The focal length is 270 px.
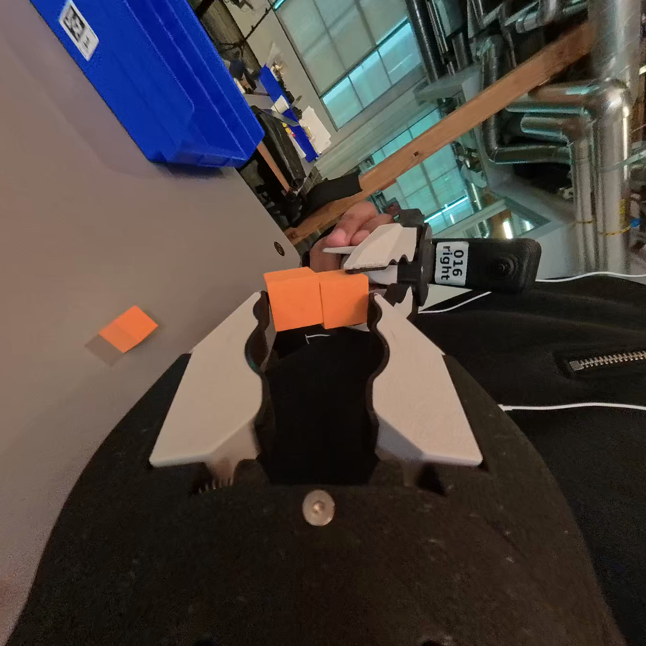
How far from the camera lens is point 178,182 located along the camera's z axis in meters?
0.392

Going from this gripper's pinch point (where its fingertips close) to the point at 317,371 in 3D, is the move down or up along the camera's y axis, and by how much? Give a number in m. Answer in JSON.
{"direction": "down", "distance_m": 0.075}

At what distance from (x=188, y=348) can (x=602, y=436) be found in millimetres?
350

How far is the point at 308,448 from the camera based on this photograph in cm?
25.5

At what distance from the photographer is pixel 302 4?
4.996 meters

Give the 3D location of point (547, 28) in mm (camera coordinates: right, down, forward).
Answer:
(2020, -2646, 2438)

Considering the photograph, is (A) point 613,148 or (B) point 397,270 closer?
(B) point 397,270

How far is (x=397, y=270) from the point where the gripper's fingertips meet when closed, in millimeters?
113

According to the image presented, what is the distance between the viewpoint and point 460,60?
3.876 meters

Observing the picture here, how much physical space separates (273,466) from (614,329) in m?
0.326

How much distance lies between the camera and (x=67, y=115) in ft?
0.935

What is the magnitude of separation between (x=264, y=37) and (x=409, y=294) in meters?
6.674

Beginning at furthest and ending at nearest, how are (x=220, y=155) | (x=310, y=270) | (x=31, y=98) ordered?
(x=220, y=155) → (x=31, y=98) → (x=310, y=270)

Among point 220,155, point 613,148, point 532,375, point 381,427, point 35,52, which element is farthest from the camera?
point 613,148

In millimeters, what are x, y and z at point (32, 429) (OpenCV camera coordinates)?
(-184, 67, 171)

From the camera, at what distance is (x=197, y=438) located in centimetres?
6.6

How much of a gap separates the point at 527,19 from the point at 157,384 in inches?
134.41

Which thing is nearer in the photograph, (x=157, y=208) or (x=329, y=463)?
(x=329, y=463)

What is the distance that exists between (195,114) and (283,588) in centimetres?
64.7

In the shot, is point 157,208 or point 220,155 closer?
point 157,208

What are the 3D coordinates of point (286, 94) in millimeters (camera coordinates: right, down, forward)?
(-289, -1813, 2149)

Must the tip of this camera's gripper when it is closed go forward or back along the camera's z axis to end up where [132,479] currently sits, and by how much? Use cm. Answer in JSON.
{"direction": "back", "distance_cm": 9.5}

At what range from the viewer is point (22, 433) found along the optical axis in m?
0.167

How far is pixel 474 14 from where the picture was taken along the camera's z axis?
10.252ft

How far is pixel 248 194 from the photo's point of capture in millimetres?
570

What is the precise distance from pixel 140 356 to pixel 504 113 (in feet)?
14.203

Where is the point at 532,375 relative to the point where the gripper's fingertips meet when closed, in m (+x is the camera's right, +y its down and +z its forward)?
(0.170, 0.058, 0.068)
